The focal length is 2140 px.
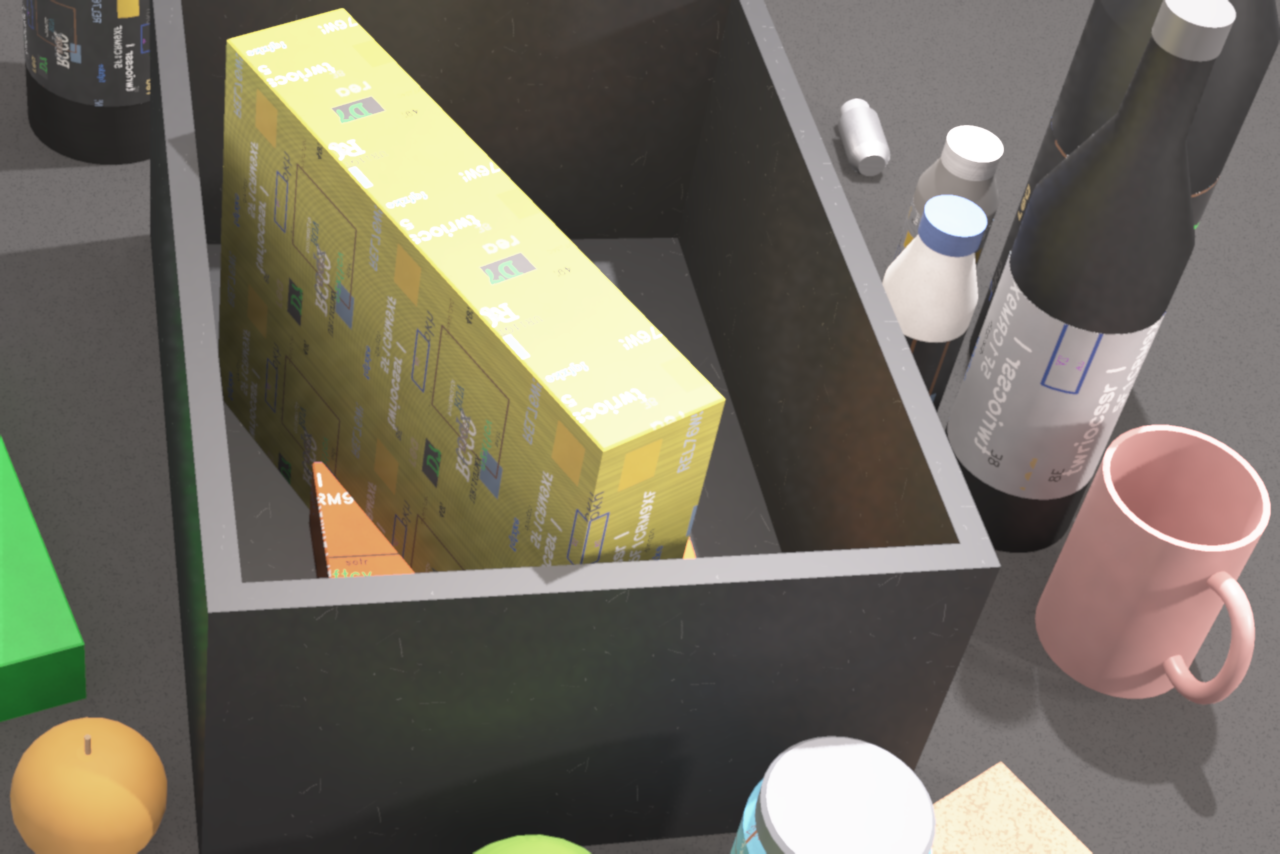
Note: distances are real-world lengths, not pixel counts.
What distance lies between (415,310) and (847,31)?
1.987 ft

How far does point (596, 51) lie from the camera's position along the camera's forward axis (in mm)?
1091

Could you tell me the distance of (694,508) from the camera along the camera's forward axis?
84.0 cm

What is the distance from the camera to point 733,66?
108.5 cm

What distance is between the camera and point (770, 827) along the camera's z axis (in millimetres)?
797

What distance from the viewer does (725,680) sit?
840mm

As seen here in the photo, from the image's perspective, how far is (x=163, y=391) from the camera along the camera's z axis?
1.040 meters

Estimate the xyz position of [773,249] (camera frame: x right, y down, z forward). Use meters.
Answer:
(0.065, -0.086, 1.034)

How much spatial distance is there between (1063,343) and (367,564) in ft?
1.079

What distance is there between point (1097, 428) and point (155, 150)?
1.541 ft

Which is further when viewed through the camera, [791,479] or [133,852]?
[791,479]

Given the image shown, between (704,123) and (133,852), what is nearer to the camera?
(133,852)

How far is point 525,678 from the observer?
2.663ft

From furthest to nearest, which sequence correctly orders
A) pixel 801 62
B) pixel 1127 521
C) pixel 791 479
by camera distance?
pixel 801 62 → pixel 791 479 → pixel 1127 521

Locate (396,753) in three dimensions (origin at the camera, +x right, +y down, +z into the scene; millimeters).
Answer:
(-95, 127, 829)

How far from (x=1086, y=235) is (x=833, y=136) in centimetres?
37.5

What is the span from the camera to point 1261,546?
110.0 cm
